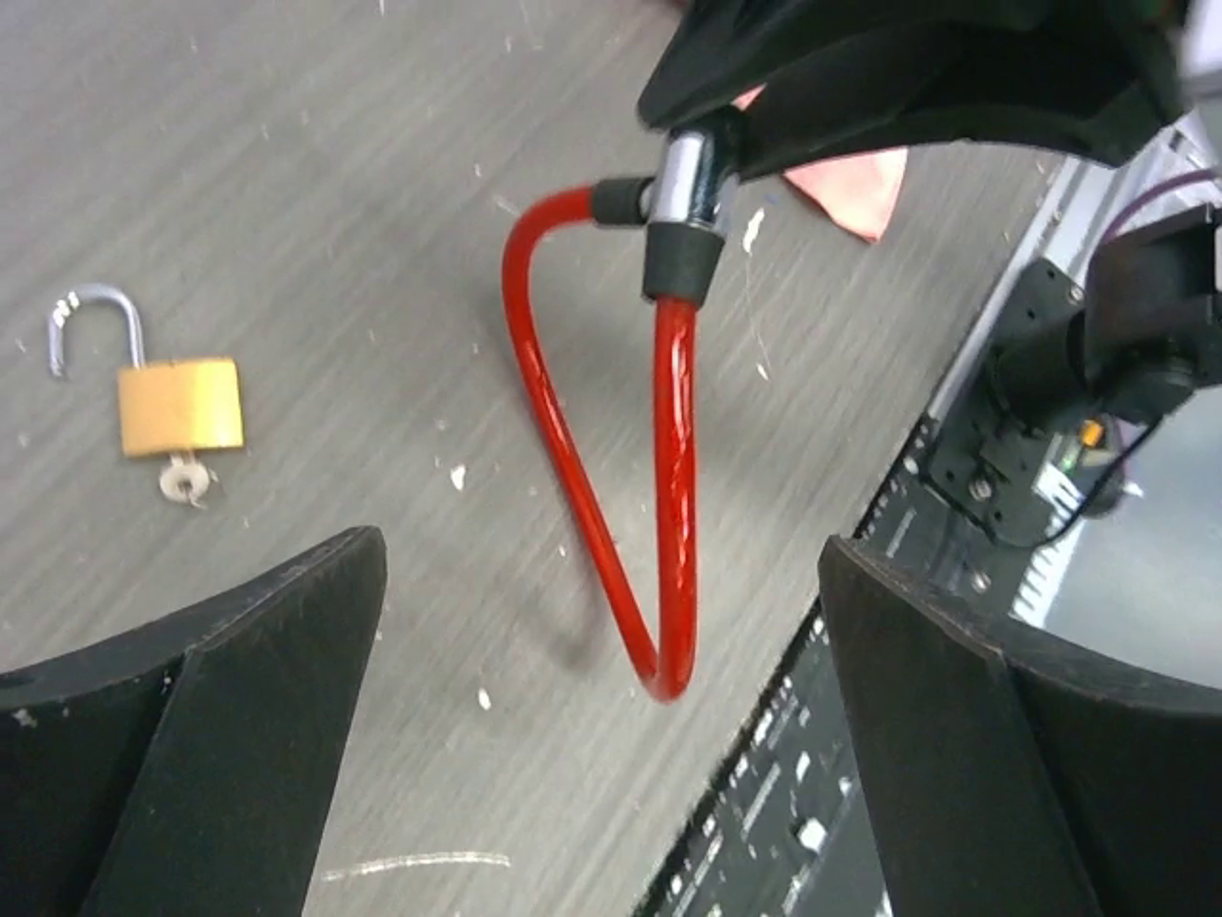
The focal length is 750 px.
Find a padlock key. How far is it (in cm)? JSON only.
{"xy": [184, 482], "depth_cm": 32.7}
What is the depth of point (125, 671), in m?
0.08
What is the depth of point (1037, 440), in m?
0.47
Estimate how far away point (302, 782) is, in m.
0.11
